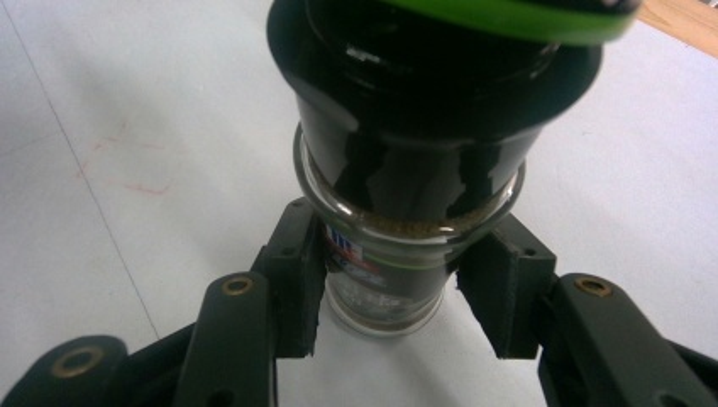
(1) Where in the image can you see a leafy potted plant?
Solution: The camera can't see the leafy potted plant from here.
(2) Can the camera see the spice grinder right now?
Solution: Yes.
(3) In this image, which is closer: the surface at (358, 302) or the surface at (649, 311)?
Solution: Looks like the surface at (358, 302).
